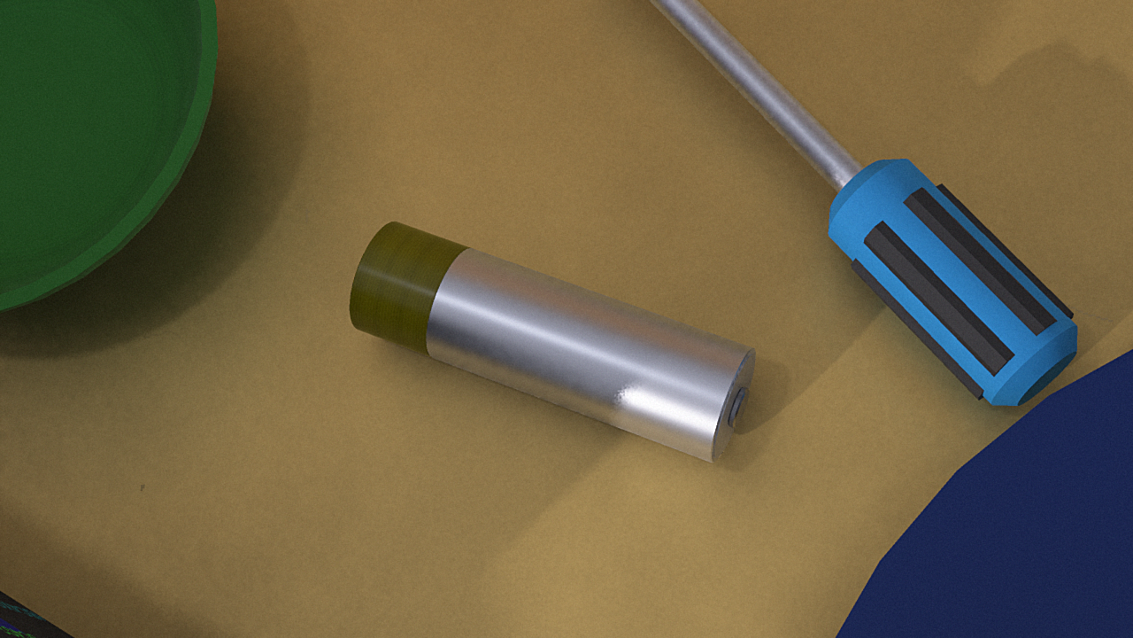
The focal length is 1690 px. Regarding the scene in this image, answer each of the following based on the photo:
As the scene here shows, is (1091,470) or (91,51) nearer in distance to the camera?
(1091,470)

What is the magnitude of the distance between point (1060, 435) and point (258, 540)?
142mm

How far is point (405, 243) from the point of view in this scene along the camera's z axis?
0.980ft

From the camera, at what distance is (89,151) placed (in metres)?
0.33

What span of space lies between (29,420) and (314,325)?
58 millimetres

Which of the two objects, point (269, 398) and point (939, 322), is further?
point (269, 398)

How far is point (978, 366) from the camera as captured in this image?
0.919 ft

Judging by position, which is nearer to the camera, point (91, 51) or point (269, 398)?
point (269, 398)

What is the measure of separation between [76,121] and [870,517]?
17.3 cm

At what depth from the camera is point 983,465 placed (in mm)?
266

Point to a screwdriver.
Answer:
[913, 242]

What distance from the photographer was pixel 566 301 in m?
0.29

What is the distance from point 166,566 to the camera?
308 mm

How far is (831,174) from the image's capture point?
29.8 centimetres

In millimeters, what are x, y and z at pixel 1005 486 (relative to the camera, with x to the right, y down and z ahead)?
(69, 26, 266)

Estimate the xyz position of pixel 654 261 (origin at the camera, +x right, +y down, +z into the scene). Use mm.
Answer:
(16, -11, 311)

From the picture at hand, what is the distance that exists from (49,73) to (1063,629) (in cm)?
22.0

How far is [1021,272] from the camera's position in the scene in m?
0.28
